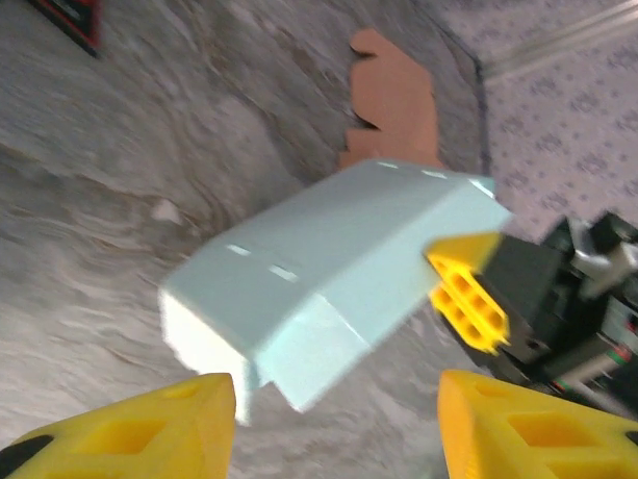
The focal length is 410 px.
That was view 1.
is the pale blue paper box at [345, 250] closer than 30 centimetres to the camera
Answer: yes
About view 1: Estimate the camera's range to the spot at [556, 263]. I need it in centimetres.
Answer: The camera is 21 centimetres from the spot at [556, 263].
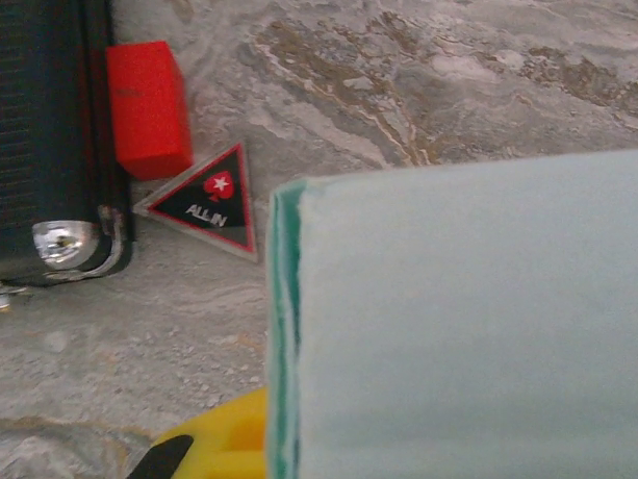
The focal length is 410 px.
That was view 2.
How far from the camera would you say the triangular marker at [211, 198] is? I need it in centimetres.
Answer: Roughly 21 centimetres from the viewpoint.
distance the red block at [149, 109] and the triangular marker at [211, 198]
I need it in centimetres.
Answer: approx 5 centimetres
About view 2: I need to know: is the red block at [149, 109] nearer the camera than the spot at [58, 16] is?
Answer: no
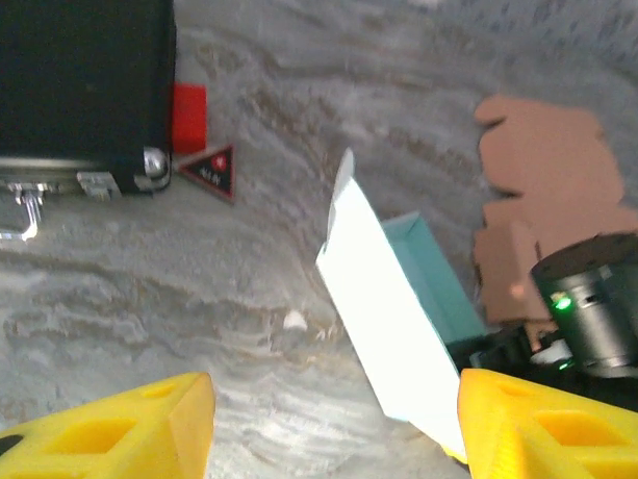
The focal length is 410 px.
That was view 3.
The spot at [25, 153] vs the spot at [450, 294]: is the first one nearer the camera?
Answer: yes
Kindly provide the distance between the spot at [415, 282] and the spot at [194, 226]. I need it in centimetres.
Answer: It's about 22 centimetres.
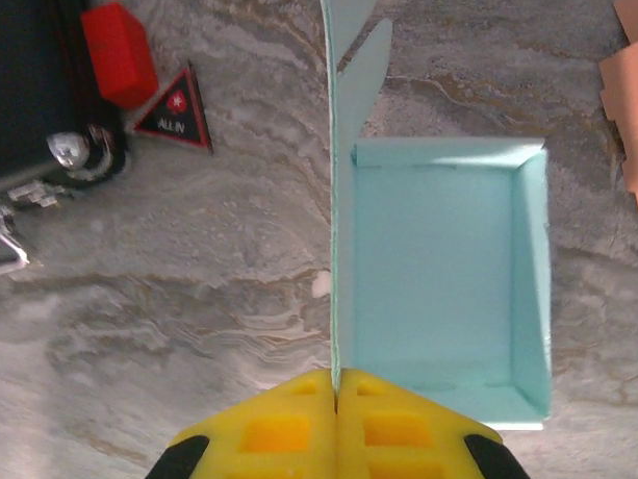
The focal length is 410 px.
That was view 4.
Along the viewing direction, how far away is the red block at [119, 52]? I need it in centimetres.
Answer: I'd say 27 centimetres.
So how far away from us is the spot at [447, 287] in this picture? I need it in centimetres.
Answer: Looks like 25 centimetres.
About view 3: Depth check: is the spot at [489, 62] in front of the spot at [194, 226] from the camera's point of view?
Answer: no
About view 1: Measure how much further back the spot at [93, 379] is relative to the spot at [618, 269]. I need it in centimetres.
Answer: 7 centimetres behind.
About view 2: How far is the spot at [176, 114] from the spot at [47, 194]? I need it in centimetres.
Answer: That's roughly 7 centimetres.
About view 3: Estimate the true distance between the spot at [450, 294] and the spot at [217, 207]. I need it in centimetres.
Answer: Just about 24 centimetres.
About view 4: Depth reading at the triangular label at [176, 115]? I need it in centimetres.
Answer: Roughly 29 centimetres.
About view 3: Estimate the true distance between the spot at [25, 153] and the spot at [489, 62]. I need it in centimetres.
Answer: About 54 centimetres apart.
